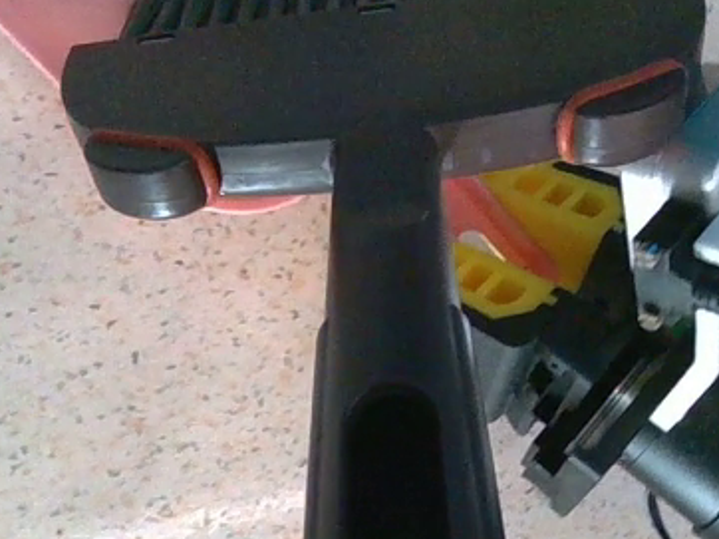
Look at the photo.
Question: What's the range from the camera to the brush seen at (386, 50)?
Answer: 16.0 centimeters

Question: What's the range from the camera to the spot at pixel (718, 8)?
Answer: 36.0 centimeters

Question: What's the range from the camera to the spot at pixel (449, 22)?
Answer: 16.3 centimeters

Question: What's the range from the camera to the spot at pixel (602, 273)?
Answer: 22.6 centimeters

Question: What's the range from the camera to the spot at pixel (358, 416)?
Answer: 9.8 centimeters

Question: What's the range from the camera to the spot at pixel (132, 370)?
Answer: 26.9 centimeters

